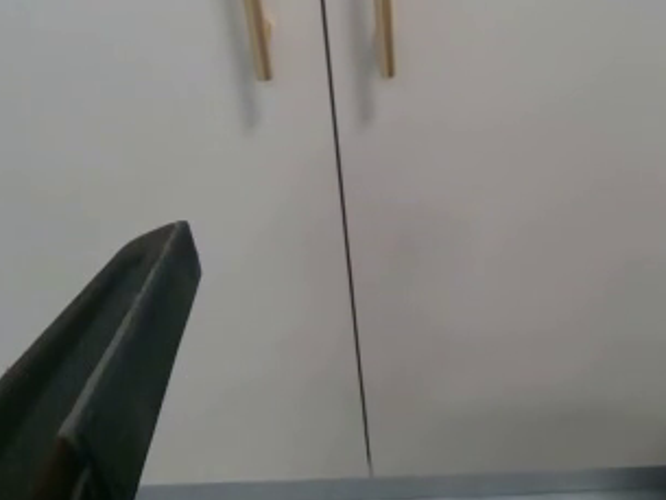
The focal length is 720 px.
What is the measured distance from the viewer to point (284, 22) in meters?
0.487

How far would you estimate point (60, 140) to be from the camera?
551 mm

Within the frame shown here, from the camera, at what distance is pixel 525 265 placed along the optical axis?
1.922 feet

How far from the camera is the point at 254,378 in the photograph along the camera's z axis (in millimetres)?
678

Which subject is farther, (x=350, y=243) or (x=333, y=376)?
(x=333, y=376)

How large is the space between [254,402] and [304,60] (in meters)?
0.346

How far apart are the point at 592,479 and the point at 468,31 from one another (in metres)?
0.572

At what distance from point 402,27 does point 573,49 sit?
0.118m

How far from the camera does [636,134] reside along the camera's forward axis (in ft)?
1.684

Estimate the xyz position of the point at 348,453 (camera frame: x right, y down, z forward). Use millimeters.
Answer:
(14, 210, 734)

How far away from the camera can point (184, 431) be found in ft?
2.379

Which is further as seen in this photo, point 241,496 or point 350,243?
point 241,496

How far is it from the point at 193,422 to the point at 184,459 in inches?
2.26

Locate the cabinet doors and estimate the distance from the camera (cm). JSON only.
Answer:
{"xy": [592, 134], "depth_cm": 51.6}

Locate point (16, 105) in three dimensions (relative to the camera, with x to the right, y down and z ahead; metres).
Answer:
(-0.225, -0.102, 0.537)

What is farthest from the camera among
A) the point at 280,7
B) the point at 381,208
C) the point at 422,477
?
the point at 422,477

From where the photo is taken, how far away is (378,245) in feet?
1.919

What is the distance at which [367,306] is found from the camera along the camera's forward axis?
2.041ft
